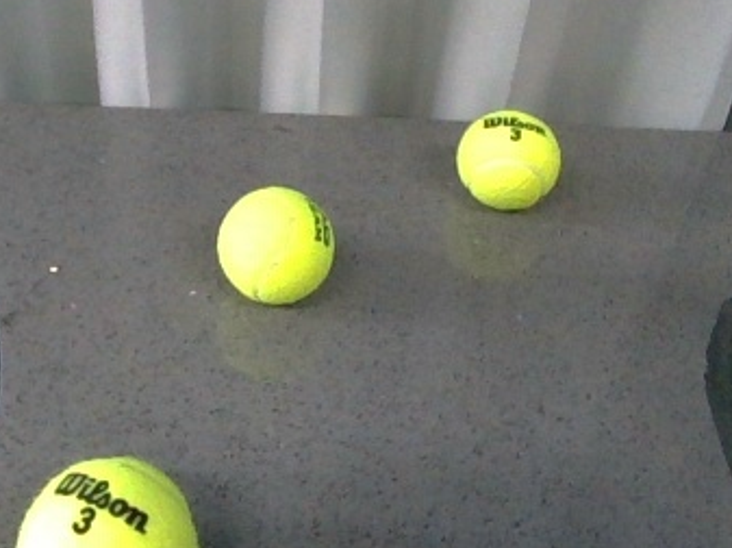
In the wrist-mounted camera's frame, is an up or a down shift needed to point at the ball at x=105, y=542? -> down
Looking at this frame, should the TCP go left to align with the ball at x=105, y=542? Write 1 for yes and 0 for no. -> 1
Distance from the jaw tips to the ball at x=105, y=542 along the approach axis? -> 11.7 cm
